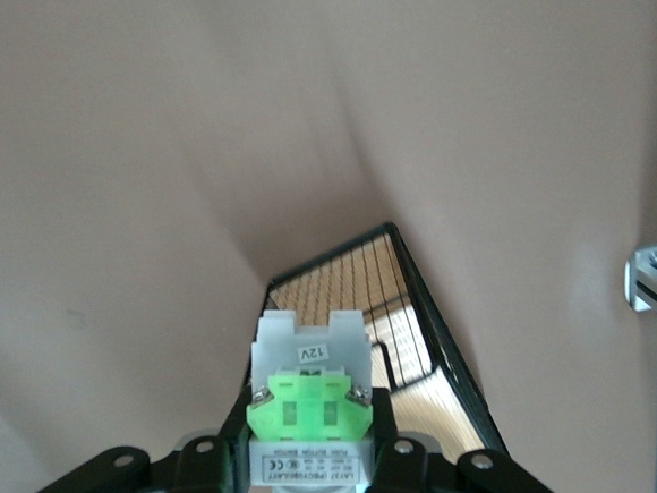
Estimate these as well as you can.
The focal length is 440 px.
The spot at (607, 379) is how far from the camera? A rough figure will do. Tell me briefly.
Depth: 56 cm.
The spot at (61, 492) is how far from the camera? A rough figure will do. Tell me briefly.
About 10 cm from the camera.
From the camera, how far is the spot at (179, 127)? A rough figure will do. Tell me briefly.
45 cm.
Please tell me the depth of the spot at (292, 121) as seen from the camera. A rough figure will do. Tell me briefly.
Close to 44 cm.
Has the spot at (585, 336) got more than 33 cm of space between it and the camera?
Yes
Can you tell how far the spot at (58, 84) is from the camera? A rough figure will do. Tell me briefly.
About 43 cm from the camera.
Estimate the camera's range to the spot at (190, 325). A rough figure will do. Tell me briefly.
It's roughly 53 cm from the lens.
